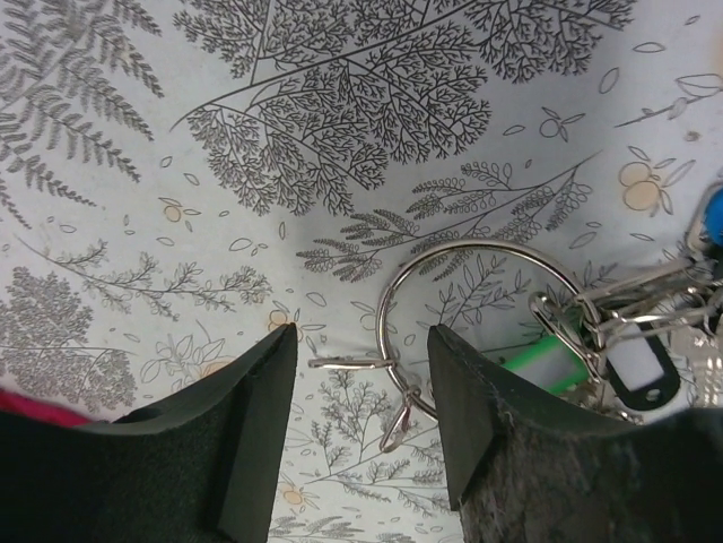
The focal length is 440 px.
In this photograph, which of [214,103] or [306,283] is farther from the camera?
[306,283]

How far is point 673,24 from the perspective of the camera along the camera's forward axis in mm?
121

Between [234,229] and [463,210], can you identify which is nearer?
[463,210]

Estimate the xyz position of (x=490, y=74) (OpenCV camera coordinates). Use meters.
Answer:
(0.039, -0.063, 0.137)

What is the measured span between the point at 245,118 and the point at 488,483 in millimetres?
142

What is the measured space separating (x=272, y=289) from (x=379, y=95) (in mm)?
89

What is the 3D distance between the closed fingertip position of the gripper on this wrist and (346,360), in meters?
0.050

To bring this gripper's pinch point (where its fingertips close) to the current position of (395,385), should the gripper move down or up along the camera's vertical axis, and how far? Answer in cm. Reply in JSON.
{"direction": "down", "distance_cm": 2.9}

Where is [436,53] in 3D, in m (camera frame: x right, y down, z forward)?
(0.022, -0.070, 0.138)

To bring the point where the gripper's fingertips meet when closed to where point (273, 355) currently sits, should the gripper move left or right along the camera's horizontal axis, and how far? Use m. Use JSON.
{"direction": "left", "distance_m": 0.023}

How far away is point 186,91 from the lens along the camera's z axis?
6.37 inches

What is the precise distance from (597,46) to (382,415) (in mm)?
162

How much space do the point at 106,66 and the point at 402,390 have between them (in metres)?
0.175

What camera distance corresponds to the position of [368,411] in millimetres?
204

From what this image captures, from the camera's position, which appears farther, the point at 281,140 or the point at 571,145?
the point at 281,140

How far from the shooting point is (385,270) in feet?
0.566

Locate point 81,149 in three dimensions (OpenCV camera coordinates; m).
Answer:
(-0.118, -0.053, 0.183)

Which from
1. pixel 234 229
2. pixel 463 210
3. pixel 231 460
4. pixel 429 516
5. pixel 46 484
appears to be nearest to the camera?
pixel 46 484

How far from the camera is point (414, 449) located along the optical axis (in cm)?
20.7

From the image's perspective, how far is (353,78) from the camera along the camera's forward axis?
0.147 m

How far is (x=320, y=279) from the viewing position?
181mm

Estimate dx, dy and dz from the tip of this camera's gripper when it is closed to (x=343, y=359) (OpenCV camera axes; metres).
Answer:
(-0.009, 0.018, 0.046)

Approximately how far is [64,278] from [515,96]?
0.218m

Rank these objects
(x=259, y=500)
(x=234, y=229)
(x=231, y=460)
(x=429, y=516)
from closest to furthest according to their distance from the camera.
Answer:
(x=231, y=460), (x=259, y=500), (x=234, y=229), (x=429, y=516)

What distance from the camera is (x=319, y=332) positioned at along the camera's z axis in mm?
192

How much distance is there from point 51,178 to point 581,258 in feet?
0.722

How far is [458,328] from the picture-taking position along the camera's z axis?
176mm
